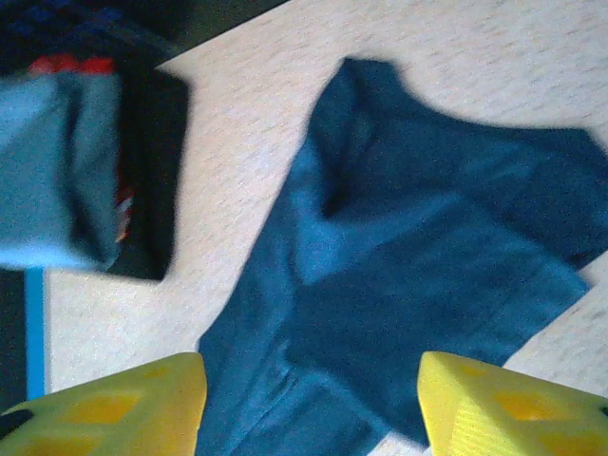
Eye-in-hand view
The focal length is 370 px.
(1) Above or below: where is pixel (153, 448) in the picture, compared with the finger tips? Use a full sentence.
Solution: In the picture, pixel (153, 448) is below the finger tips.
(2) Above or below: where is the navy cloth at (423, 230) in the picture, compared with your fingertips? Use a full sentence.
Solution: In the picture, the navy cloth at (423, 230) is above the fingertips.
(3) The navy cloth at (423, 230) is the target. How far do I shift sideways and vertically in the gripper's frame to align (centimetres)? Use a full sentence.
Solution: To center the navy cloth at (423, 230) on the tool axis, the gripper moves 8.3 centimetres right and 4.6 centimetres down.
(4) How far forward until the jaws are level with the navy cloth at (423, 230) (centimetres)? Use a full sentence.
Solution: Along where the gripper points, the separation between its tips and the navy cloth at (423, 230) is 17.4 centimetres.
